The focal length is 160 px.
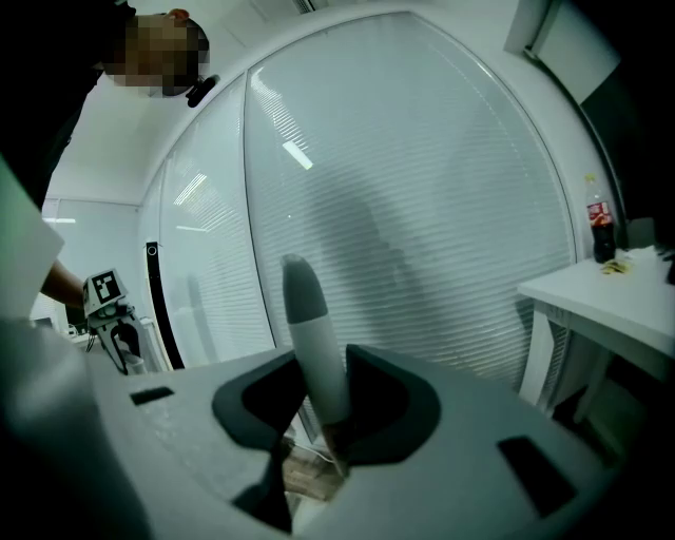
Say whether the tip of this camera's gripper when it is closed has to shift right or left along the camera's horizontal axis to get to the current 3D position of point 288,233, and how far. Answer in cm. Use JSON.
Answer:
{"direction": "left", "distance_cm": 15.4}

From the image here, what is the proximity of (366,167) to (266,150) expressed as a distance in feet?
1.40

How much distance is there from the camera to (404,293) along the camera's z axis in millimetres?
429

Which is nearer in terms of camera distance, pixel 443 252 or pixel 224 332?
pixel 443 252

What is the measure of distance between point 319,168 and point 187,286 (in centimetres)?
105.2

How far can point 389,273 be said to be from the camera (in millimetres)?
439

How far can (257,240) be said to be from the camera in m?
0.57

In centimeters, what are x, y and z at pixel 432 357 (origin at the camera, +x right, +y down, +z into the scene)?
(29.7, 26.7, 40.6)

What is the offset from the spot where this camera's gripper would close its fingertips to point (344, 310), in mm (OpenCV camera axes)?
(35, 77, 387)

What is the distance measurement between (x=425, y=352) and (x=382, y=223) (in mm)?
410

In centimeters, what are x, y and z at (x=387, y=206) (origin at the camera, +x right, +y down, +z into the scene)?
(14.7, -17.9, 42.0)

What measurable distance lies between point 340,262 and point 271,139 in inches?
22.75

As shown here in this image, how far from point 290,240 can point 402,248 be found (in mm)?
358

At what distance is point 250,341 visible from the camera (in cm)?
62.8

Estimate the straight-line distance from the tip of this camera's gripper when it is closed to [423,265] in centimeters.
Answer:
39.2

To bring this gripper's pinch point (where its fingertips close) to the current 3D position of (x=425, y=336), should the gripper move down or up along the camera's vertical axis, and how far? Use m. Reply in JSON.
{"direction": "down", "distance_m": 0.146}

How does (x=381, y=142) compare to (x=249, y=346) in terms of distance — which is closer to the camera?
(x=381, y=142)

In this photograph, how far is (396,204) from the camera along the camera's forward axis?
1.350 ft

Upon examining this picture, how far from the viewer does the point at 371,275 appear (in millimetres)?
457

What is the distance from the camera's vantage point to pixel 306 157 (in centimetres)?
48.1

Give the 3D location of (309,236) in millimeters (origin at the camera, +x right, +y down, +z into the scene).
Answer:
(-83, -106, 505)

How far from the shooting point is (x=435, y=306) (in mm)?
399

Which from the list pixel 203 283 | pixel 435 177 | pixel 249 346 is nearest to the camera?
pixel 435 177

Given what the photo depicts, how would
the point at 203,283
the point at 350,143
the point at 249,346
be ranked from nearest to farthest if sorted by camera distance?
the point at 350,143 < the point at 249,346 < the point at 203,283

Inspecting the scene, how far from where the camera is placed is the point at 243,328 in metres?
0.64

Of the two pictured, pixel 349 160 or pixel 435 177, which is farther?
pixel 349 160

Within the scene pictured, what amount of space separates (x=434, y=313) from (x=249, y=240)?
68.6cm
